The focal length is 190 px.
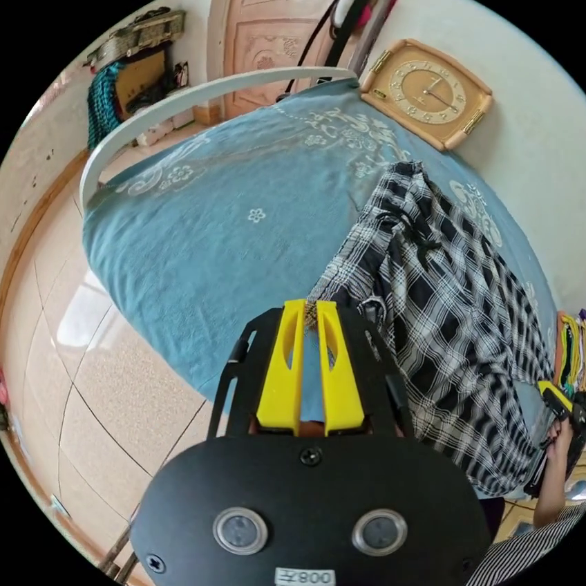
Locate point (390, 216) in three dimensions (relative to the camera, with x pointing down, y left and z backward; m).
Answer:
(-0.134, -0.164, -0.293)

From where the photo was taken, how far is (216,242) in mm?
254

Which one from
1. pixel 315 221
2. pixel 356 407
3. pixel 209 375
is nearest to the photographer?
pixel 356 407

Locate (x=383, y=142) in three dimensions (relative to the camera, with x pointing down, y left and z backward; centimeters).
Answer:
(-43.4, -24.1, -41.7)

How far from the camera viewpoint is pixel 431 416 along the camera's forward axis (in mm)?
213

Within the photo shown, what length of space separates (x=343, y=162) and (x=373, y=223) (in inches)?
6.97

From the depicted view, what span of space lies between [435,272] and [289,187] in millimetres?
293

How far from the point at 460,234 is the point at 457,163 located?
1.629 feet

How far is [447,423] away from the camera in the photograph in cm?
21.1

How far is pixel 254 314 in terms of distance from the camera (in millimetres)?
232

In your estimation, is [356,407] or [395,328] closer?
[356,407]

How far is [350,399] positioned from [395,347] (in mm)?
216

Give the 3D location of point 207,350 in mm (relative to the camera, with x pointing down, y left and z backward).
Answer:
(66, 102, -212)

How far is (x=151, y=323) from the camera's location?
21.2 centimetres

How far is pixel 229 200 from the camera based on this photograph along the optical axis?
279 millimetres

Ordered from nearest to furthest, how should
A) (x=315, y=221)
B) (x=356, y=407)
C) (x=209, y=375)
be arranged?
(x=356, y=407) → (x=209, y=375) → (x=315, y=221)

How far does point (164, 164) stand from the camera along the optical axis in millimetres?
283

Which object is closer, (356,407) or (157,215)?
(356,407)

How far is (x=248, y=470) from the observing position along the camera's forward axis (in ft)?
0.13

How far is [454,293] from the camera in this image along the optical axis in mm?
275

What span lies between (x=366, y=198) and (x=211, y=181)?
0.28 m

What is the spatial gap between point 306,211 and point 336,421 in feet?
0.96
